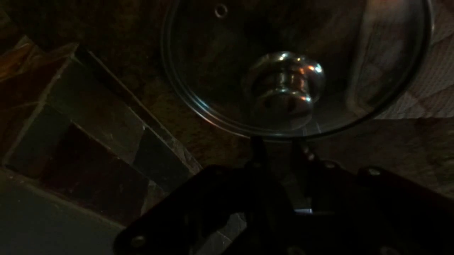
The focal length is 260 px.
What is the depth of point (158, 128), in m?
0.295
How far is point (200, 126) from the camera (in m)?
0.298
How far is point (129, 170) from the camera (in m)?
0.243
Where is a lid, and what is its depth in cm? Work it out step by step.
Pixel: (294, 39)
Edges: (163, 69), (417, 69)
Size in pixels = 417 - 163 = 254 px
Actual size: about 20.1 cm
Depth = focal length * actual size / size in pixels = 260 * 20.1 / 254 = 20.6 cm
